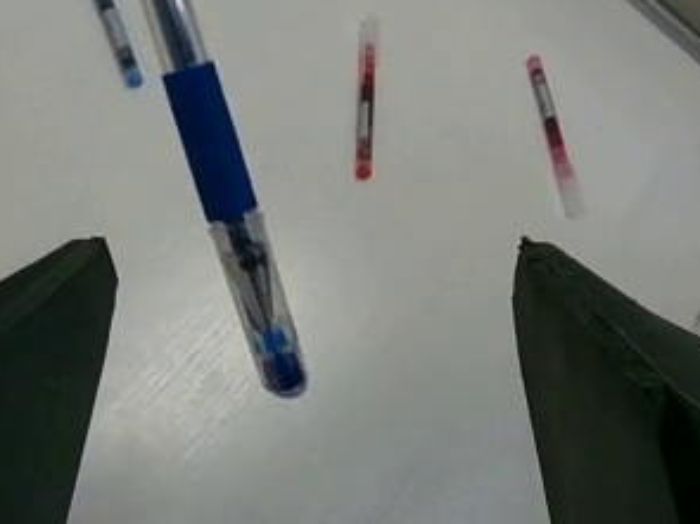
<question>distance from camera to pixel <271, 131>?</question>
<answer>Approximately 0.624 m.</answer>
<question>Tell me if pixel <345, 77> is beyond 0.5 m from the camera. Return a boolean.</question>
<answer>True</answer>
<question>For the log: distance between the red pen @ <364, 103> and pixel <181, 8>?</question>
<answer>Approximately 0.510 m.</answer>
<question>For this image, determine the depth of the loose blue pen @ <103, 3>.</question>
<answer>Approximately 0.614 m.</answer>
